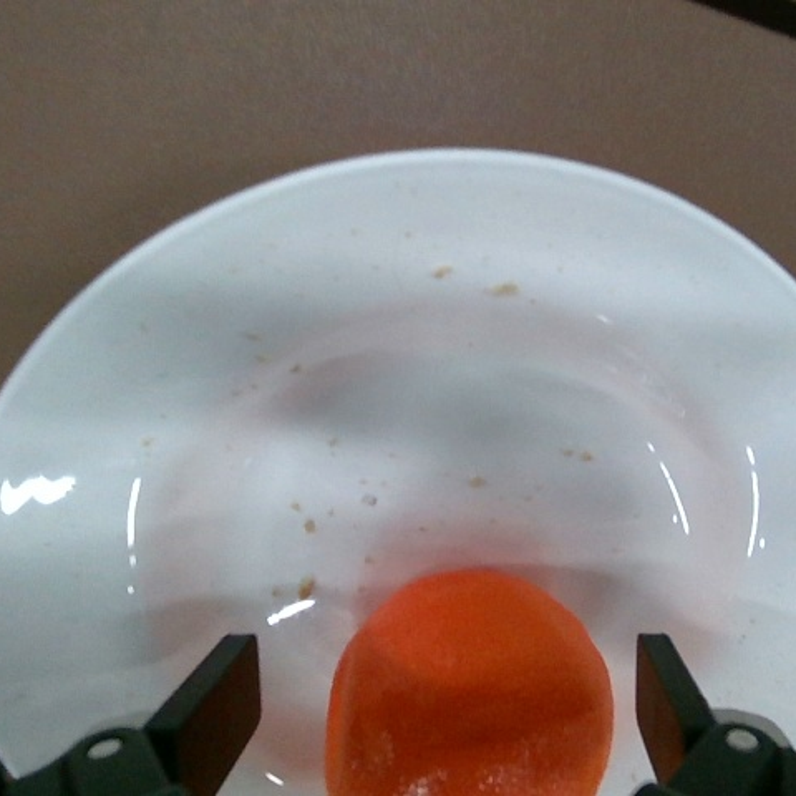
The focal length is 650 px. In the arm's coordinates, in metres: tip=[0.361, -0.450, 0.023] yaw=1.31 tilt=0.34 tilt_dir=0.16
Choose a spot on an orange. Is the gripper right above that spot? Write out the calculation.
Orange: pixel (470, 685)
Spot straight below the gripper: (449, 647)
Gap right in the image ≈ 0.003 m
Gap up in the image ≈ 0.009 m (as if seen from straight overhead; perspective puts the point's pixel below the landing spot)
Image right, in the arm's axes = (cos(yaw), sin(yaw)) = (cos(1.31), sin(1.31)) = (0.258, 0.966)
Image up, in the arm's axes = (-sin(yaw), cos(yaw)) = (-0.966, 0.258)
Move = gap right * image right + gap up * image up = 0.003 * (0.258, 0.966) + 0.009 * (-0.966, 0.258) = (-0.008, 0.005) m
Target = tip + move = (0.361, -0.450) + (-0.008, 0.005) = (0.353, -0.445) m
Length of the move = sqrt((-0.008)^2 + 0.005^2) = 0.009 m
Lined up (within 0.02 m)? 0.009 < 0.02, so yes
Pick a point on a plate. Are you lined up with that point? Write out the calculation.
Plate: pixel (103, 417)
Spot straight below the gripper: (449, 647)
Gap right in the image ≈ -0.071 m
Gap up in the image ≈ 0.066 m
Image right, in the arm's axes = (cos(yaw), sin(yaw)) = (cos(1.31), sin(1.31)) = (0.258, 0.966)
Image up, in the arm's axes = (-sin(yaw), cos(yaw)) = (-0.966, 0.258)
Move = gap right * image right + gap up * image up = -0.071 * (0.258, 0.966) + 0.066 * (-0.966, 0.258) = (-0.082, -0.052) m
Target = tip + move = (0.361, -0.450) + (-0.082, -0.052) = (0.279, -0.502) m
Length of the move = sqrt((-0.082)^2 + (-0.052)^2) = 0.097 m
Lined up (within 0.02 m)? 0.097 >= 0.02, so no
